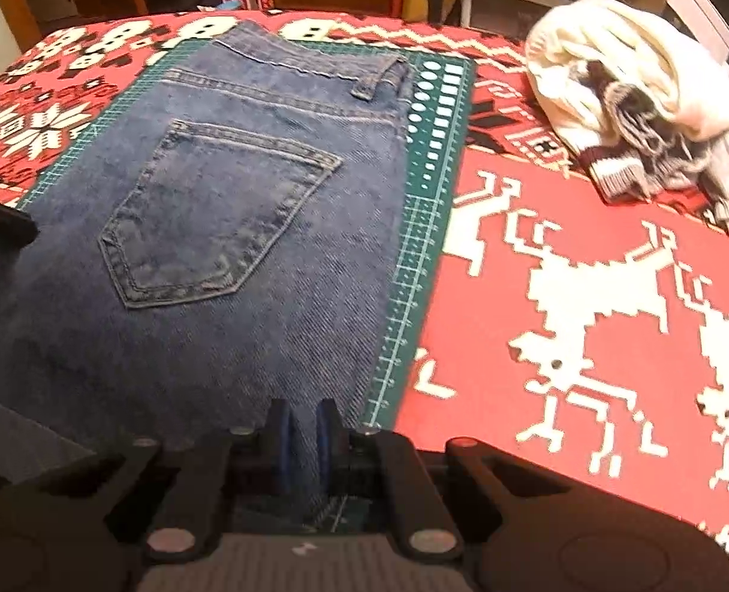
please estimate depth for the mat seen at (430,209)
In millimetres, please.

244 mm.

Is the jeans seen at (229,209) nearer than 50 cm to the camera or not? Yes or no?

Yes.

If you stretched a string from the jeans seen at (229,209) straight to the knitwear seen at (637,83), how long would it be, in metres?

0.268 m.

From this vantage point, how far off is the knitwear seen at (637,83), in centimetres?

22.7 cm.

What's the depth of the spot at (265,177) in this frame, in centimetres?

23.4 cm.

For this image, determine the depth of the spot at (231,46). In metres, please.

0.304 m.

